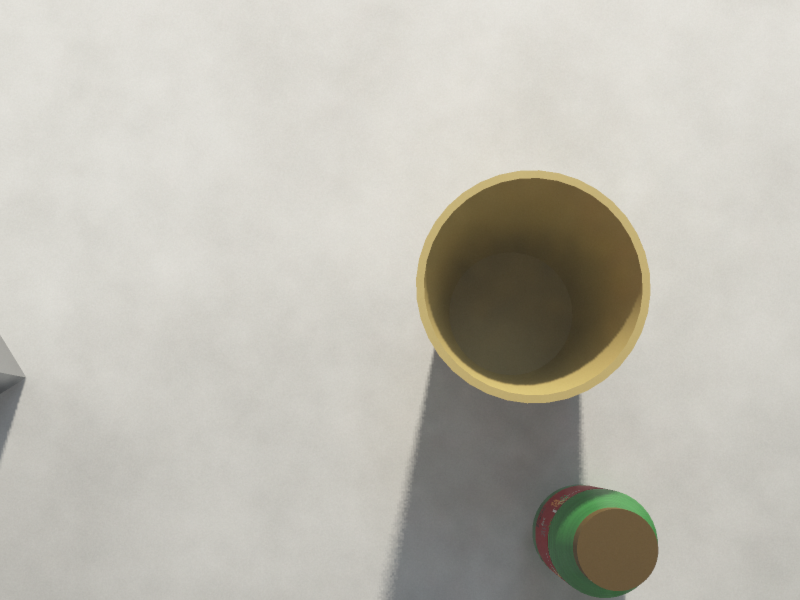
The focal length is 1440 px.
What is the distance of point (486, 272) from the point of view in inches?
25.64

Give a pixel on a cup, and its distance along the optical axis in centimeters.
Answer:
(533, 286), 65.1 centimeters

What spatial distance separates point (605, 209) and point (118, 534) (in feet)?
0.871

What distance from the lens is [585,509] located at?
0.553 m

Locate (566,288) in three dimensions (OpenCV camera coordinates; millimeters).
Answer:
(75, -5, 650)

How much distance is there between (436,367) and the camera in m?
0.651

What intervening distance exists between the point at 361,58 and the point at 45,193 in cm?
15.8

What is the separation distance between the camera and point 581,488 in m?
0.597

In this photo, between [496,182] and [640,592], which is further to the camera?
[640,592]

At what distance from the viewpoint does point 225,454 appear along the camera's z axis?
64.7cm

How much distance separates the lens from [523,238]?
2.058 ft

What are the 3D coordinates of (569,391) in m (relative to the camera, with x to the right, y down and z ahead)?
(0.063, 0.034, 0.535)

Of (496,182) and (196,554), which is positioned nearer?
(496,182)

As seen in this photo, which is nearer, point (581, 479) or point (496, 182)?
point (496, 182)

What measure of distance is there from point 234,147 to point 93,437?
0.146 meters

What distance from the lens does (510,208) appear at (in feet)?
1.909

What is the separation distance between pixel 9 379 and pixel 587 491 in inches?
10.12

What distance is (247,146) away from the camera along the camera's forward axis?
0.661 meters
